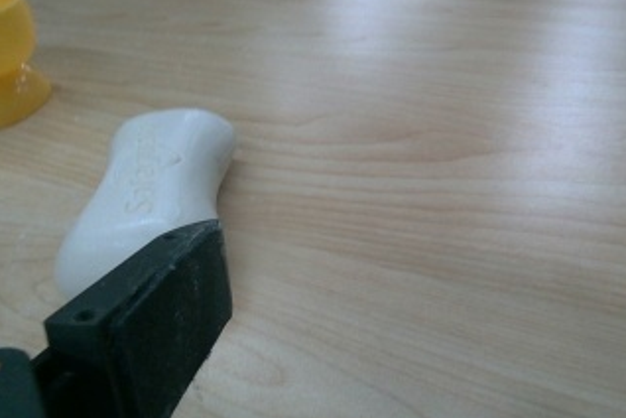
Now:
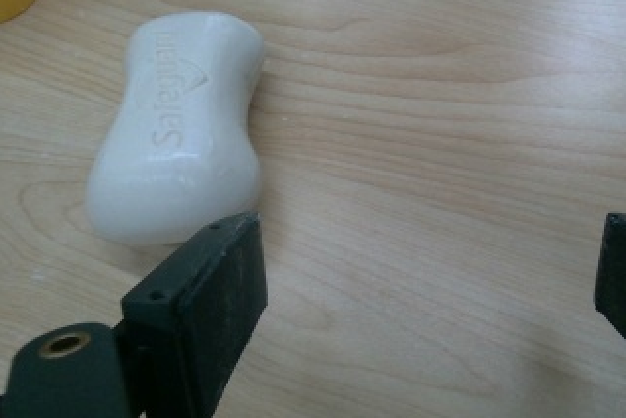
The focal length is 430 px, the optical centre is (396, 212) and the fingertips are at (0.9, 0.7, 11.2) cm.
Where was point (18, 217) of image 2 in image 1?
out of view
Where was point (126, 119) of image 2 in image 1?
[104, 193]
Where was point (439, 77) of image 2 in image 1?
[393, 159]
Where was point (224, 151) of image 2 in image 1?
[190, 217]
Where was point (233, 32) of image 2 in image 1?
[209, 123]
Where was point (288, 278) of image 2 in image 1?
[246, 338]
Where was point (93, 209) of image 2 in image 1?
[60, 276]
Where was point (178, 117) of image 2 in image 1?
[150, 190]
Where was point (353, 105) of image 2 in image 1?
[315, 184]
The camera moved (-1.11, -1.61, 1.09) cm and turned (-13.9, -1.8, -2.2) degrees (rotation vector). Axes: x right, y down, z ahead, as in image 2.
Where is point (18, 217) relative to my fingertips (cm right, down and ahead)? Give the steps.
Match in image 1: out of view, so can't triangulate
Estimated depth ≈ 14.7 cm
Right of the camera ≈ -13.1 cm
Down from the camera ≈ 0.2 cm
From the fingertips = (right, down, depth) − fingertips = (-13.1, 0.2, 14.7) − (0.9, 0.7, 11.2) = (-14.0, -0.5, 3.5) cm
Between the fingers? no
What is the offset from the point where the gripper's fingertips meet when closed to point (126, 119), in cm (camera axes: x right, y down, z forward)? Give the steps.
Match in image 1: (104, 193)
Lens distortion: small
Corrected for the turn = (104, 193) rotated by (13.9, 1.8, 2.2) degrees = (114, 75)
Disparity in y = 75 − 119 = -44 px
Pixels from centre = 75 − 212 = -137 px
Depth = (focal length × move down − pixels from centre × move ahead) / disparity = (430 × (-1.61) − (-137) × 1.09) / (-44) = (-692.3 − (-149.33)) / (-44) = -542.97 / (-44) = 12.3 cm
Right of the camera = (x − centre x) × depth / focal length = (126 − 396) × 12.3 / 430 = -7.7 cm
Down from the camera = (y − centre y) × depth / focal length = (119 − 212) × 12.3 / 430 = -2.7 cm
From the fingertips = (right, down, depth) − fingertips = (-7.7, -2.7, 12.3) − (0.9, 0.7, 11.2) = (-8.6, -3.4, 1.1) cm
Between the fingers? no
